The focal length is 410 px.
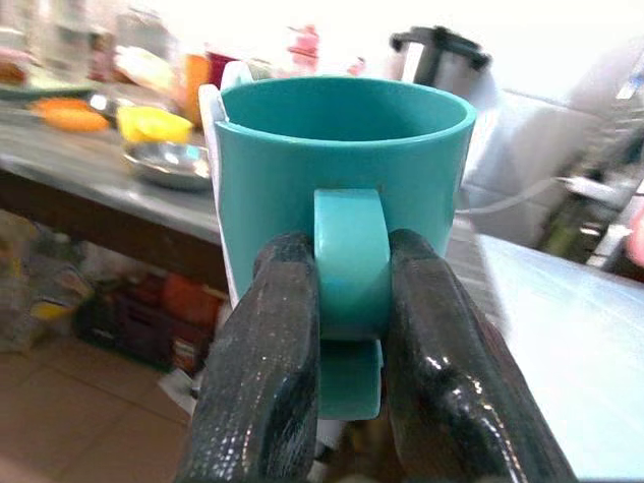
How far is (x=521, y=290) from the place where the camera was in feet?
1.683

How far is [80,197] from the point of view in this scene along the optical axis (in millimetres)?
498

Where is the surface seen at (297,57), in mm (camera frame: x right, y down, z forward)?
(-52, -396, 880)

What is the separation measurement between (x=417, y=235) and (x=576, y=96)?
41.90 inches

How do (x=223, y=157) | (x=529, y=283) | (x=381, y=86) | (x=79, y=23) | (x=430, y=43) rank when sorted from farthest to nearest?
(x=79, y=23) → (x=430, y=43) → (x=529, y=283) → (x=381, y=86) → (x=223, y=157)

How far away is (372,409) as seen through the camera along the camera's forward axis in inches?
3.65

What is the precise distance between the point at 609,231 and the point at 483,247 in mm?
231

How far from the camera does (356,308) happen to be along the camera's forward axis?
0.247 feet

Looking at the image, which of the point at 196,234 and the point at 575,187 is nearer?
the point at 196,234

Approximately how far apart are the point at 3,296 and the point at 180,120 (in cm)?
72.9

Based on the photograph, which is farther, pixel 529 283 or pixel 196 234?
pixel 529 283

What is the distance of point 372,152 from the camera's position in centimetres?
8.7

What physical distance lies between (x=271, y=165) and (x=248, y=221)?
21 millimetres

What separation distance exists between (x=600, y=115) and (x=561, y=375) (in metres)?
0.832

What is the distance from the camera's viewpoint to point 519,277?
0.556 m

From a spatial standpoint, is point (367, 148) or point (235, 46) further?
point (235, 46)

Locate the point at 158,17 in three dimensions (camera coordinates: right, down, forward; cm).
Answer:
(-43.3, -59.3, 108.4)

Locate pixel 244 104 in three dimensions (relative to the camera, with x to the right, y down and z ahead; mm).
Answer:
(-26, -46, 139)

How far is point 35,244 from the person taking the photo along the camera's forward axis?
1.045m

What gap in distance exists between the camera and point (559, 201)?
91.9 cm

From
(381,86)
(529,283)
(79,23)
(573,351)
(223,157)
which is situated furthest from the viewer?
(79,23)

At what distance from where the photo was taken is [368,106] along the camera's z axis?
15.1 cm
